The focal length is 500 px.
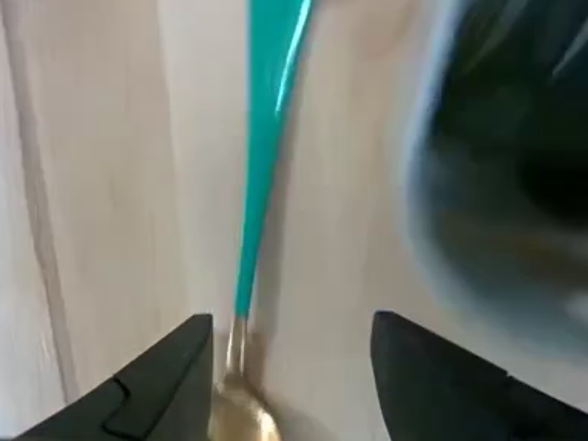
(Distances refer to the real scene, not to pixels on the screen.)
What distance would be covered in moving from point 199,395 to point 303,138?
8.6cm

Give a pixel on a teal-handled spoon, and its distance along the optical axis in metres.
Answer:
(260,182), 0.149 metres

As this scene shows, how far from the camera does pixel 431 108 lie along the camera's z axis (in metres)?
0.14

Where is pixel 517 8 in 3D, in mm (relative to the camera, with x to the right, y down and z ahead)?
(56, -53, 133)

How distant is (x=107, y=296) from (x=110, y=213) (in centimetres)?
2.8

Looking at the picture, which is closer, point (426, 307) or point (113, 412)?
point (113, 412)

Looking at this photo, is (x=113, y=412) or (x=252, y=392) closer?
(x=113, y=412)

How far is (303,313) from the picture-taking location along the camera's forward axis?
0.513 feet

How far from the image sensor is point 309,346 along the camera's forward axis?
0.16 metres

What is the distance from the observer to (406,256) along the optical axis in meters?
0.15

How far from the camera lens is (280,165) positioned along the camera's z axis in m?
0.15

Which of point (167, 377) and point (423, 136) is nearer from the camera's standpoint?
point (167, 377)

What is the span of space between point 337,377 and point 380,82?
9.0 cm

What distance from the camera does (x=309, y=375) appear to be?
0.523 feet

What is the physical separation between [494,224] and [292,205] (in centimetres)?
5.6

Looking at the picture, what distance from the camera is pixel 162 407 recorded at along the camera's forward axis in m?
0.06

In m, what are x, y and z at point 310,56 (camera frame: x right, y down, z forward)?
(0.004, -0.046, 0.145)

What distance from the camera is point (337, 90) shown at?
0.480 ft
